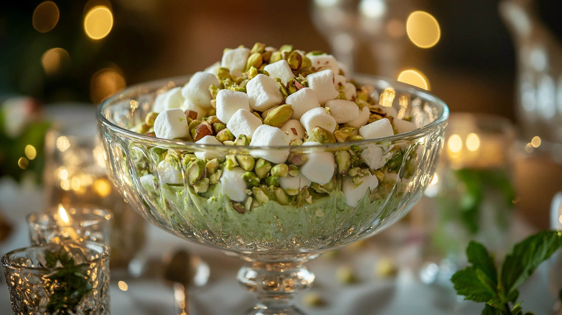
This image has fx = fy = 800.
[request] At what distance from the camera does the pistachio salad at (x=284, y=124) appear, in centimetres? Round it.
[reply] 47
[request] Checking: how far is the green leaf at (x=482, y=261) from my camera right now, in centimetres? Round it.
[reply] 51
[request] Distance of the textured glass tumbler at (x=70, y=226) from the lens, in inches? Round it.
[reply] 22
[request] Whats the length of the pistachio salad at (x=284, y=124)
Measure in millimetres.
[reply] 159
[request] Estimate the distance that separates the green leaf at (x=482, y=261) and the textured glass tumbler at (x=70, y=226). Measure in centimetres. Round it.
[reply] 28
